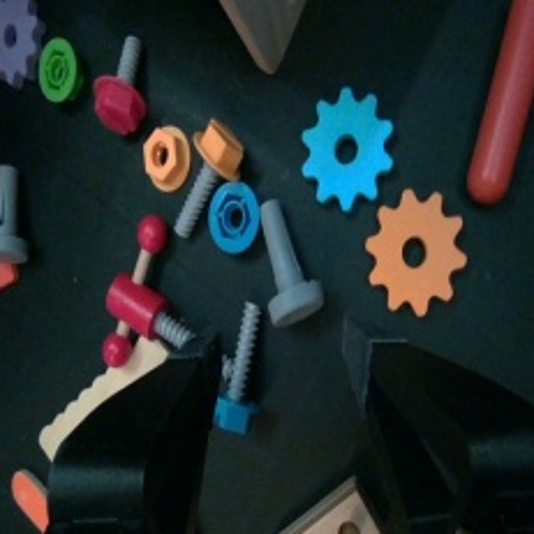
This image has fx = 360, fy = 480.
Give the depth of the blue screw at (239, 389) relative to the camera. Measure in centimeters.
about 22.4cm

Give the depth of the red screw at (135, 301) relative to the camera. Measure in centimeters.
about 24.2cm

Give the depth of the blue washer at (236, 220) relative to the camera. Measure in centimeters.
about 23.5cm

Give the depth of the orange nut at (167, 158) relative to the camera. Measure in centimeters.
about 25.5cm

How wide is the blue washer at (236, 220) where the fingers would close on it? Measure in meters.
about 0.033m

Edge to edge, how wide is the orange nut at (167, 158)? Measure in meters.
about 0.031m

